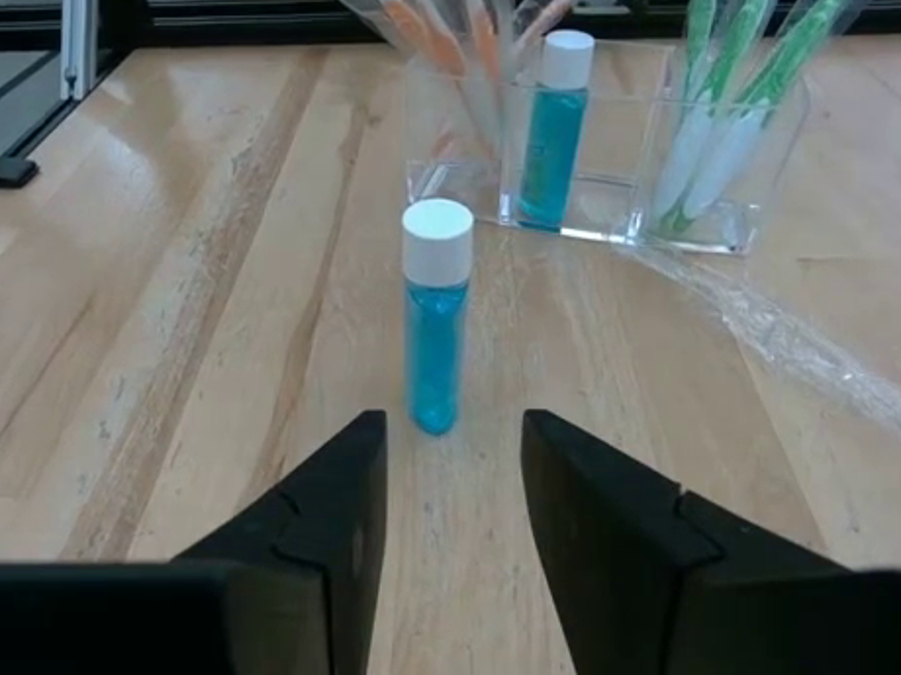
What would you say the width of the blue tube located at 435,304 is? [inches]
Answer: Roughly 0.7 in
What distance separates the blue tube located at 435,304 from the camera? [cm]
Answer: Roughly 20.1 cm
